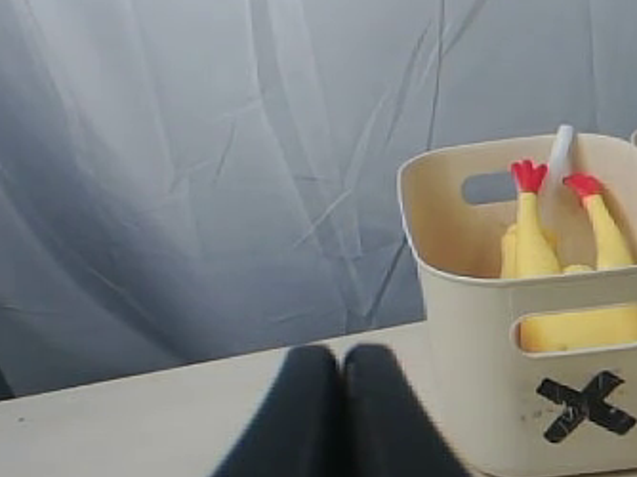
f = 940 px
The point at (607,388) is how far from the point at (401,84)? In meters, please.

0.393 metres

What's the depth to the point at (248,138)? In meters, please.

0.881 metres

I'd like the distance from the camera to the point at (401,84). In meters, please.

0.860 metres

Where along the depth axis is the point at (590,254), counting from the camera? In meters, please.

0.707 metres

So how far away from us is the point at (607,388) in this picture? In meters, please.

0.553 metres

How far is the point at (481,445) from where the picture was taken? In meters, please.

0.587 metres

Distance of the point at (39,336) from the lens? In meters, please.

1.026 metres

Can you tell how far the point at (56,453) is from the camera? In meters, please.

0.689 metres

